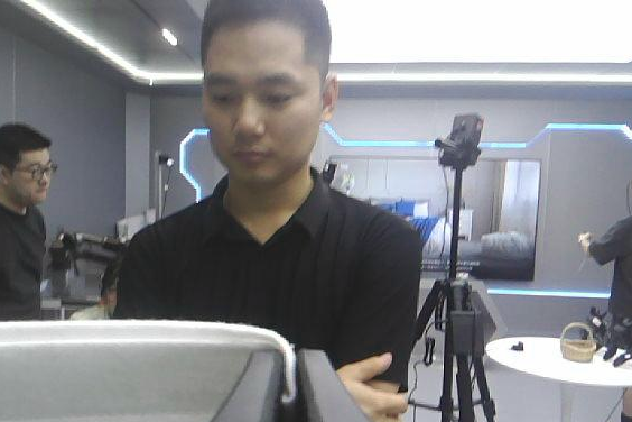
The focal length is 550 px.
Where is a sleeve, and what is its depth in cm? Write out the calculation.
Location: (381, 309)
Edge pixels: (373, 355), (410, 227)
Span in pixels = √((410 − 373)² + (355 − 227)²) = 133 px
Real span ≈ 16.3 cm
Distance from the camera = focal length × real span / span in pixels = 550 × 16.3 / 133 = 67.4 cm
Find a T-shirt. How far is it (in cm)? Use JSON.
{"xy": [332, 283], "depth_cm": 64.6}
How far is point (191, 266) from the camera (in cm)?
65.4
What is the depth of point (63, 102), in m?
3.966
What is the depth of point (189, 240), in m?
0.664
